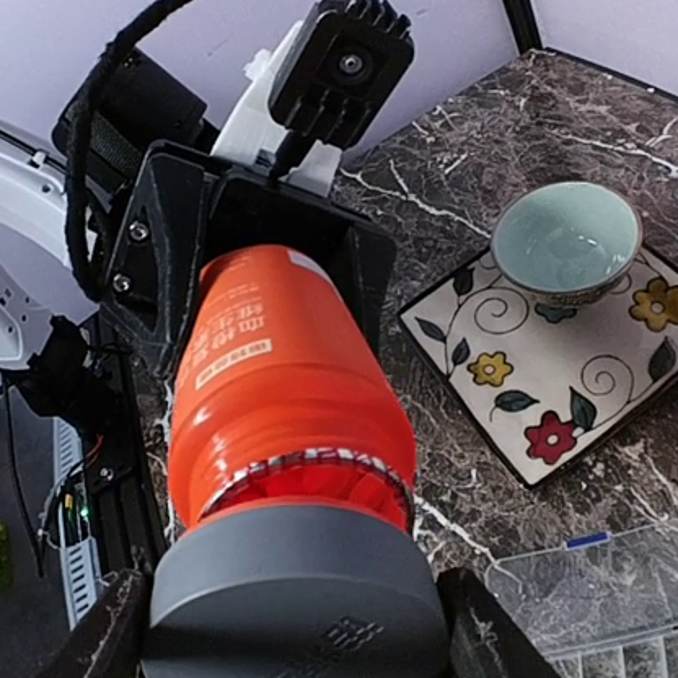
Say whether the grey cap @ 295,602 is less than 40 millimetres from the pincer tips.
yes
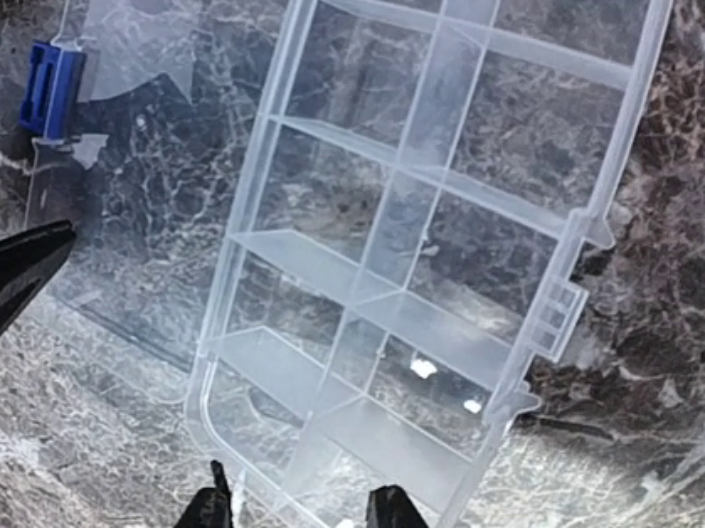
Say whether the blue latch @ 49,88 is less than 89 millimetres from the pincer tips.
no
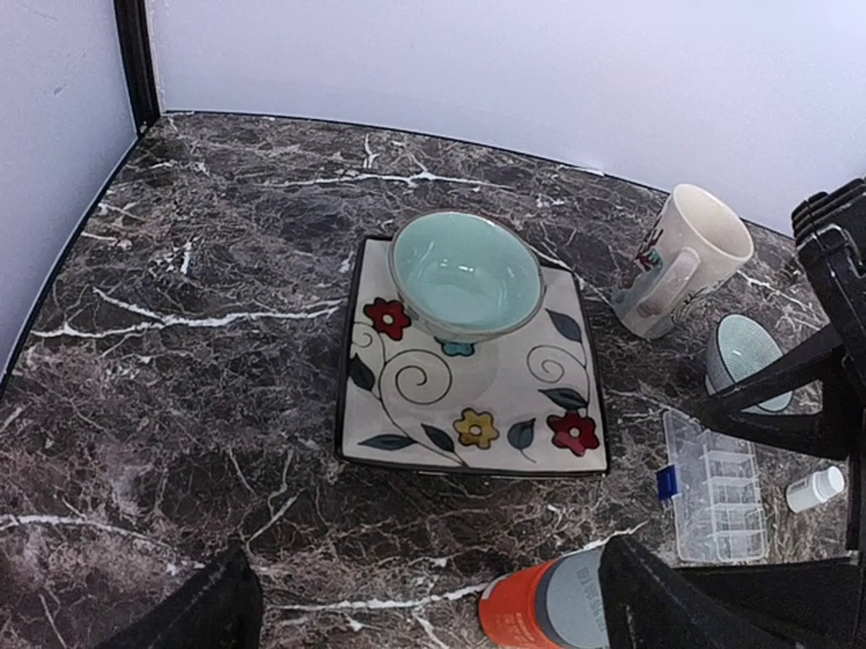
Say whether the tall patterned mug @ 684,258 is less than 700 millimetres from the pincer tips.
yes
